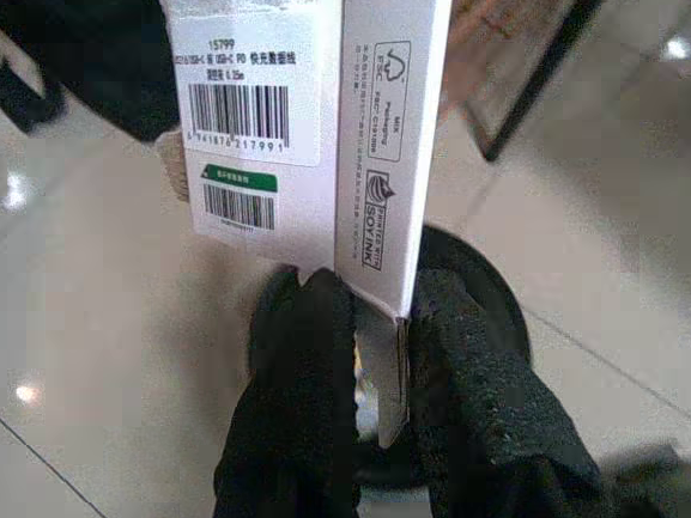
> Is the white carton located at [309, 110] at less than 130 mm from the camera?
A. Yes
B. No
A. Yes
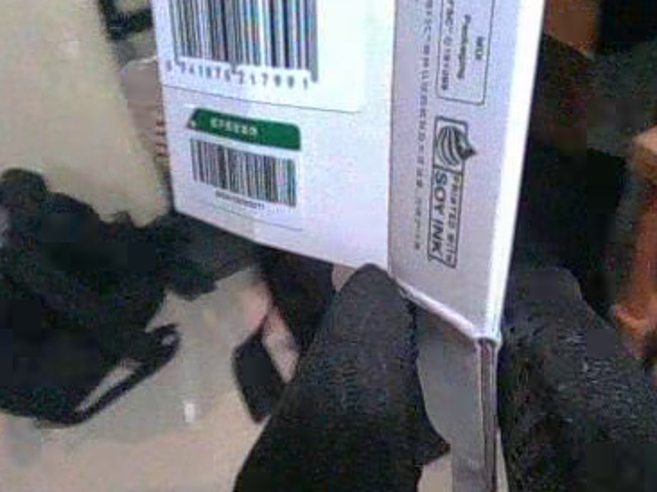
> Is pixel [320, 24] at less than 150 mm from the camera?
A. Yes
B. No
A. Yes
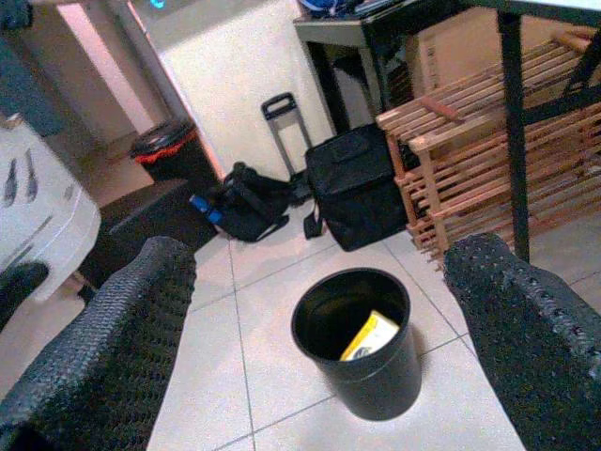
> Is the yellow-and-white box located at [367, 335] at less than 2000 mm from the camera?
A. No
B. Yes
B. Yes
